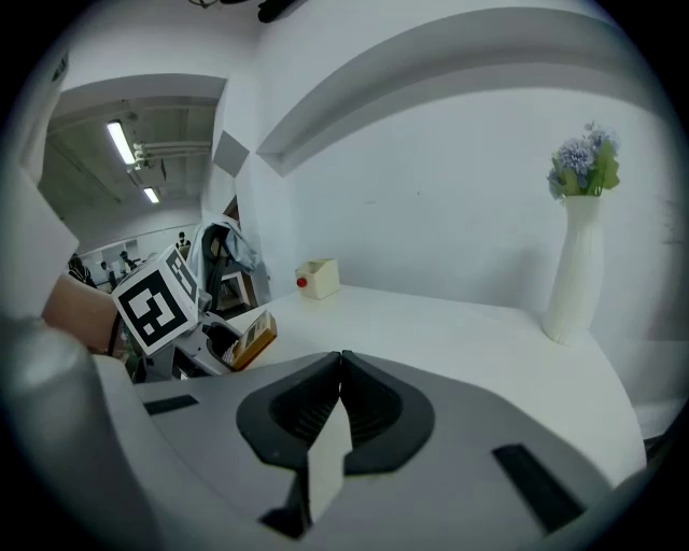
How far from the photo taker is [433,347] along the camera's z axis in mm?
253

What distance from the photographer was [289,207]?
35.86 inches

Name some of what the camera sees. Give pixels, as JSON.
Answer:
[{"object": "calculator", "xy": [250, 339]}]

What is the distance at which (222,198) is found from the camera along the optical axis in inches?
59.31

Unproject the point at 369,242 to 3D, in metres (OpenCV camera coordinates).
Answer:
(0.090, -0.116, 0.620)

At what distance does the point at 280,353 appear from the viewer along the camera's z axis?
0.290 metres

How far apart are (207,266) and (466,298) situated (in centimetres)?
88.2

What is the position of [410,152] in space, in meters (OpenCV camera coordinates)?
(0.203, -0.383, 0.429)

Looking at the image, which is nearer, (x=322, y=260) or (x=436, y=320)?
(x=436, y=320)

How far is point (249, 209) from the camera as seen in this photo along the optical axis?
2.794 feet

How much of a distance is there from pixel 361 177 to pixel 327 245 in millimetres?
348

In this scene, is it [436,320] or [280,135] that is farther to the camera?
[280,135]

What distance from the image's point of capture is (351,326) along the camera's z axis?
35.2 centimetres

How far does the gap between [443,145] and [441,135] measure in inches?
1.41

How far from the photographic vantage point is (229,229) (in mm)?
567

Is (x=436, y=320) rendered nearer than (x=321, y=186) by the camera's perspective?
Yes

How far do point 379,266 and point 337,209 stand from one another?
0.307m

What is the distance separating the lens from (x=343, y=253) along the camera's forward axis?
2.371 ft
